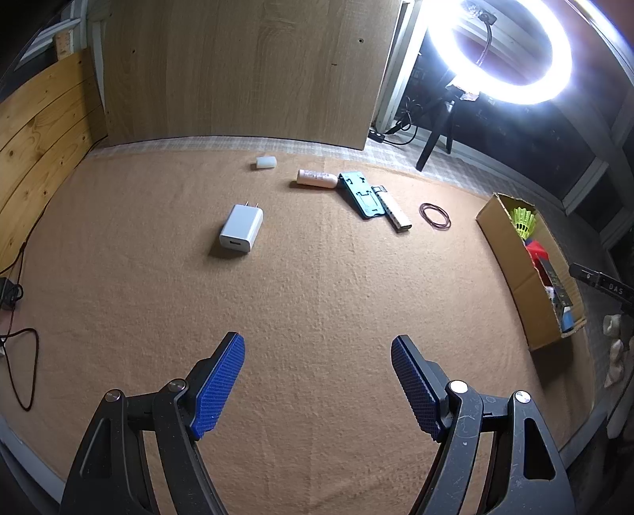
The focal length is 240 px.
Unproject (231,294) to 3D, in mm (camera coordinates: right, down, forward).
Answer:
(-84, 23, 226)

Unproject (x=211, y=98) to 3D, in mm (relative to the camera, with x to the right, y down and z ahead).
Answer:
(-186, -299, 316)

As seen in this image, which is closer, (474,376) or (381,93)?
(474,376)

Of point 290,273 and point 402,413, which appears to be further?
point 290,273

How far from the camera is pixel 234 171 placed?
31.9 centimetres

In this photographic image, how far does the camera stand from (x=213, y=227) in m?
0.263

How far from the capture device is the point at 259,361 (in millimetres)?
199

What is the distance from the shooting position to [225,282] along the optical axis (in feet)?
0.760

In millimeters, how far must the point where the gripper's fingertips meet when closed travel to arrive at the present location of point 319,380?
91

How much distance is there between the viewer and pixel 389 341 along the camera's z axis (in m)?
0.227

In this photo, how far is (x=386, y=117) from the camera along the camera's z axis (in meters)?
0.429

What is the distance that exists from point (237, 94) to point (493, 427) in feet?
1.587

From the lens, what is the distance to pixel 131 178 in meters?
0.289

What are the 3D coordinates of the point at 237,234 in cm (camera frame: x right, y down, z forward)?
(-8.2, -3.7, 23.6)

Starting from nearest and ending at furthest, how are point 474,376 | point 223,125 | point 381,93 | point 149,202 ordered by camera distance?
1. point 474,376
2. point 149,202
3. point 223,125
4. point 381,93

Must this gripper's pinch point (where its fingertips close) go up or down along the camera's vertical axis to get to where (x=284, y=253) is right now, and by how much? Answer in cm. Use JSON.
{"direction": "up", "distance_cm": 5.3}

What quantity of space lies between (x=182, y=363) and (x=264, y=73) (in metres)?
0.421

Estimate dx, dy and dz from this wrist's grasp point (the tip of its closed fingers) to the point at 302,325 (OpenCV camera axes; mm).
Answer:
(-14, 16, 92)

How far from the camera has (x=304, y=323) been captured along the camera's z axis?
0.224 metres

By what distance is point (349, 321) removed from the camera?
0.761 feet

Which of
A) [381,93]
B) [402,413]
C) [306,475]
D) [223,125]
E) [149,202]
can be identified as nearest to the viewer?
[306,475]

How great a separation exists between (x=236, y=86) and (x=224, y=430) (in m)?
0.469

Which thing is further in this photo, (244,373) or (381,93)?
(381,93)

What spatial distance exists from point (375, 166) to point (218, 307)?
32.4 cm

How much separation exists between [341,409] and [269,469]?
0.083 metres

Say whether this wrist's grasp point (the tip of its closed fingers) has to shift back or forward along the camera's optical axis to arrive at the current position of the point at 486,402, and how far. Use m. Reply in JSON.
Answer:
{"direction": "back", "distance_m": 0.068}

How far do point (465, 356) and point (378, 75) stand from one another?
430mm
